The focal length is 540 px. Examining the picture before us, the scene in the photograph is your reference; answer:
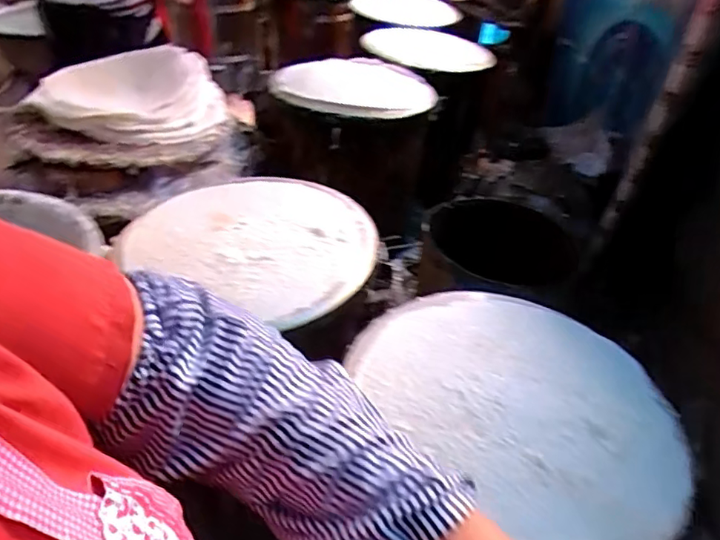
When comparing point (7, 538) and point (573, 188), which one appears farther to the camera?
point (573, 188)

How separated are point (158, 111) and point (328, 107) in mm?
365

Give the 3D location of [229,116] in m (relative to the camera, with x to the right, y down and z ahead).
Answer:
(-0.318, -0.373, 1.325)

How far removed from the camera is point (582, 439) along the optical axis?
562 millimetres

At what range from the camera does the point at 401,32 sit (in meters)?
1.74

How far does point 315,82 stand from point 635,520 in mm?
1081

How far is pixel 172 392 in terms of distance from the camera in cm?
30.5

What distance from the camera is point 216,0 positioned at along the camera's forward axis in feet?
7.88

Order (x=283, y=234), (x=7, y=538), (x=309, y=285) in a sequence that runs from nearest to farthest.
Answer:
(x=7, y=538) < (x=309, y=285) < (x=283, y=234)

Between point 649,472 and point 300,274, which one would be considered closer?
point 649,472

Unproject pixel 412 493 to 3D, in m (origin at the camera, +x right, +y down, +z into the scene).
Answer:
(0.028, 0.119, 0.289)

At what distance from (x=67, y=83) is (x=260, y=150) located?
43.7 cm

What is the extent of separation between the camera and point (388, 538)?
0.936 ft

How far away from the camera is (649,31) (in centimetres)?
140.0

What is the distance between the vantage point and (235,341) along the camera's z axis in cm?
33.5

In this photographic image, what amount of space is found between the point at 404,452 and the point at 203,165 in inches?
39.48

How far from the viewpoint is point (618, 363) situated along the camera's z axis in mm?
666

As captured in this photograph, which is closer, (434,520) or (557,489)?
(434,520)

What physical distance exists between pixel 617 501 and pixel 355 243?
467 mm

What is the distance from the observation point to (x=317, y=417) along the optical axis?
31.9 centimetres

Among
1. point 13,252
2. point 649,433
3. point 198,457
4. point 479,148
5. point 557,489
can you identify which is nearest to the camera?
point 13,252

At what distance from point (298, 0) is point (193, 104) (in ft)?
4.62

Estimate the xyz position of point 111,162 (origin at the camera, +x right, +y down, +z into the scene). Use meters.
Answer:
(-0.477, -0.206, 1.046)
